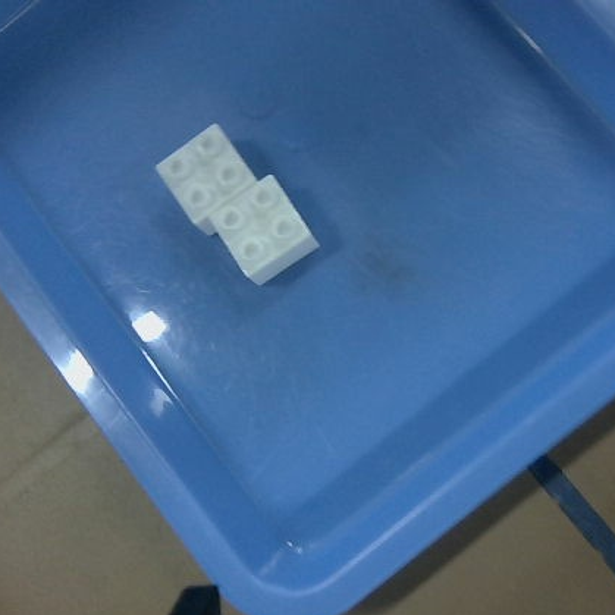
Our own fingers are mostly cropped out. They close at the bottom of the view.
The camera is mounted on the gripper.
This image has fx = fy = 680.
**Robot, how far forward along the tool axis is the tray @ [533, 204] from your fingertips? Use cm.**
14.3 cm forward.

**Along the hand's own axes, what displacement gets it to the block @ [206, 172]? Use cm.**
Move the gripper 8.3 cm to the left, 11.9 cm up and 14.1 cm forward.

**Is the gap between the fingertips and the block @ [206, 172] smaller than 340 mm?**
Yes

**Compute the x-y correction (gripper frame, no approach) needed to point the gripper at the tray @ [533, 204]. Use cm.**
The in-plane displacement from the gripper axis to the tray @ [533, 204] amounts to 5.5 cm to the right and 10.5 cm up.

